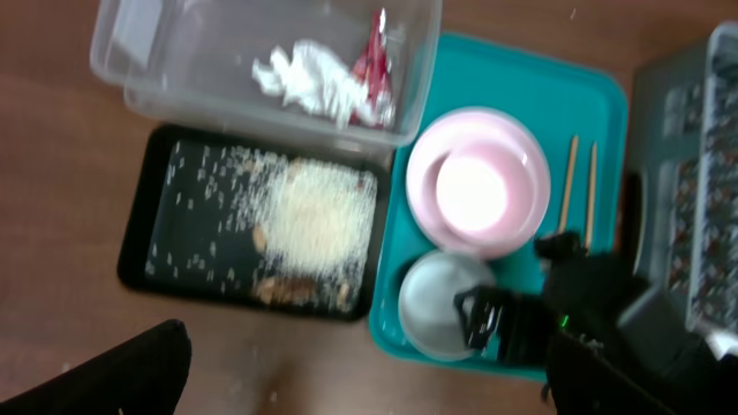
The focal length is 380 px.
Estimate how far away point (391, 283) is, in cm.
45.8
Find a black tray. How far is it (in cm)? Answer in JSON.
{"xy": [144, 269], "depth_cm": 41.8}
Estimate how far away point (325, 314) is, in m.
0.44
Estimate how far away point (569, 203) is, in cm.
49.8
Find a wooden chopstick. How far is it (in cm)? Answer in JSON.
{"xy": [574, 140], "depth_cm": 50.3}
